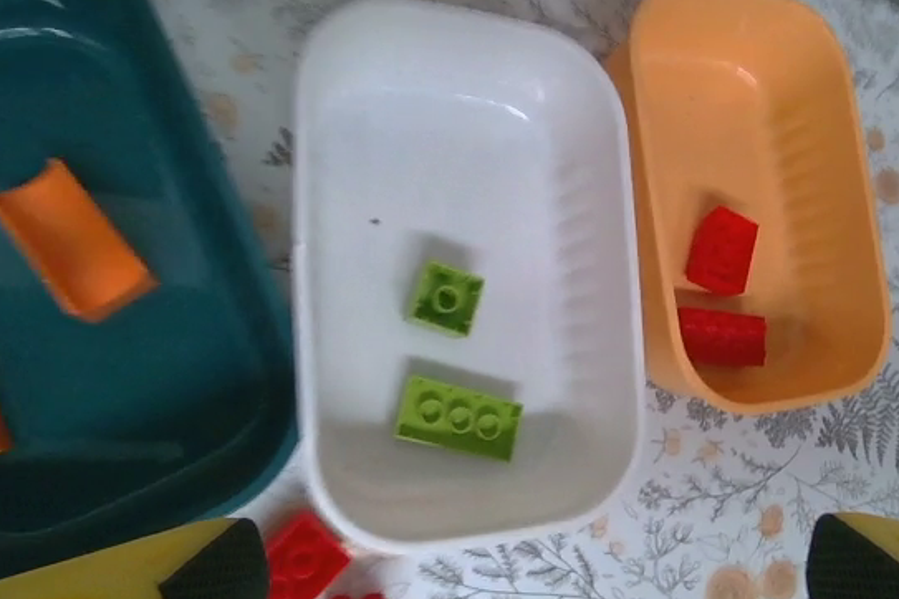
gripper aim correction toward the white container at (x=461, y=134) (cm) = left 3.8 and up 0.3
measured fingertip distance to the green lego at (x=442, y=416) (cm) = 23.8
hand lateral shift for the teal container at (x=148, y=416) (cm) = left 17.3
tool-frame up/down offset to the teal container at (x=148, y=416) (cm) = down 9.8
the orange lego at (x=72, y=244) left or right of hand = left
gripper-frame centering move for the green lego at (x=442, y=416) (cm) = left 4.4 and down 11.9
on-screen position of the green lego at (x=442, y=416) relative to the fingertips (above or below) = above
